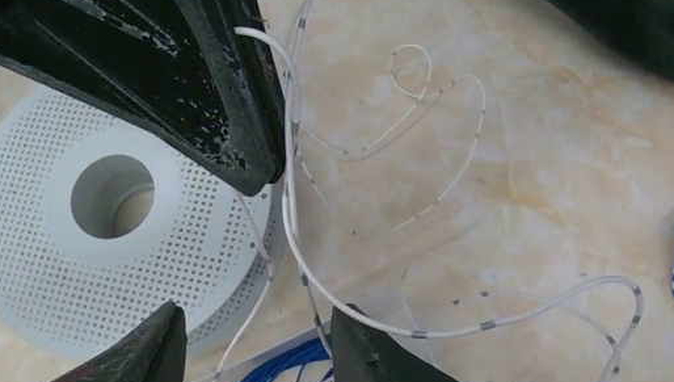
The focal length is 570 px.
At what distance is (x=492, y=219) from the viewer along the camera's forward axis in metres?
0.39

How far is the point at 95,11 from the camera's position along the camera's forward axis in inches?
4.54

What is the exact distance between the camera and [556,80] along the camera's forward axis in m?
0.42

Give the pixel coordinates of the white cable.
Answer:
(290, 142)

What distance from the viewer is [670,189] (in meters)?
0.39

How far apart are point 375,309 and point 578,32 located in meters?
0.24

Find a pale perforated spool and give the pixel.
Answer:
(113, 234)

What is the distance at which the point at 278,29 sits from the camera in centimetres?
44.7

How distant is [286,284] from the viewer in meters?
0.38

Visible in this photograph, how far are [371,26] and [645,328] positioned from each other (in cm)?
27.6

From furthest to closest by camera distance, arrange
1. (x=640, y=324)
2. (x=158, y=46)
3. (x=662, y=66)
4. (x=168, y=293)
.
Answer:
(x=662, y=66) → (x=640, y=324) → (x=168, y=293) → (x=158, y=46)

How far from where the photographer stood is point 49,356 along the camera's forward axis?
0.37 meters

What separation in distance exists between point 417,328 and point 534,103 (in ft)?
0.58

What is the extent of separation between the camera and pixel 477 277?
0.38 m

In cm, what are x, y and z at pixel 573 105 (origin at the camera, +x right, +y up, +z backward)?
(16.0, 5.7, -41.1)

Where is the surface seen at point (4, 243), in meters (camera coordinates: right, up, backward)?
(-0.206, -0.032, -0.329)

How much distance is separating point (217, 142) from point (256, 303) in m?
0.26

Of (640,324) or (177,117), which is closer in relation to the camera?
(177,117)

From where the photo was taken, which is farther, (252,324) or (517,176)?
(517,176)
